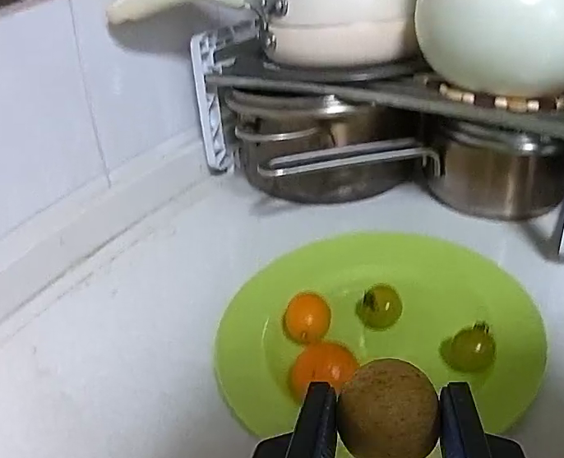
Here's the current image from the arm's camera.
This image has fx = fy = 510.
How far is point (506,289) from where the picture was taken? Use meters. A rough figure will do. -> 0.34
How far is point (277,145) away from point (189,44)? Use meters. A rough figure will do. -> 0.17
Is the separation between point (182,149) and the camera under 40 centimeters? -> Nope
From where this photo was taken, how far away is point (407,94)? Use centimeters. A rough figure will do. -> 40
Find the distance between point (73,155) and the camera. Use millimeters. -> 462
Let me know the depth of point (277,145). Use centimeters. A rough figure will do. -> 47
